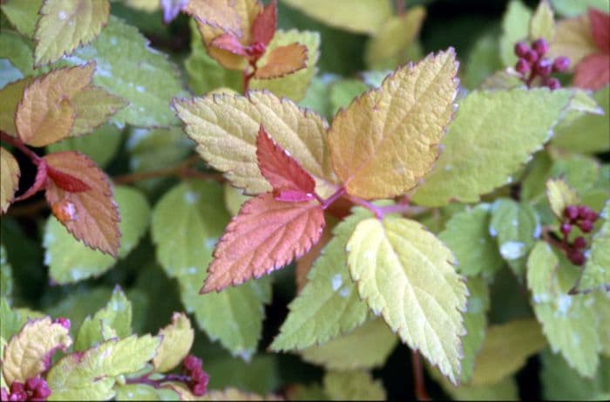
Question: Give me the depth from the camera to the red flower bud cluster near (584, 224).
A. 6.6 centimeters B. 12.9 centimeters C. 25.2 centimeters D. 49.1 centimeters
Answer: C

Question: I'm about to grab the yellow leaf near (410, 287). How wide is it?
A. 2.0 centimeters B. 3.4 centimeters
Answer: A

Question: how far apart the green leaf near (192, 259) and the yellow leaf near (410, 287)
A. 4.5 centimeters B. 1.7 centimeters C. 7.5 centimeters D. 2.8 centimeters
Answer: C

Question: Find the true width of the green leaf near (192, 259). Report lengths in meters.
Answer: 0.024 meters

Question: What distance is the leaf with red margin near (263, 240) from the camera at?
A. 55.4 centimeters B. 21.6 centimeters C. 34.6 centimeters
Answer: B

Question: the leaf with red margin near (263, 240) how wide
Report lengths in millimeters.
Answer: 15 millimeters

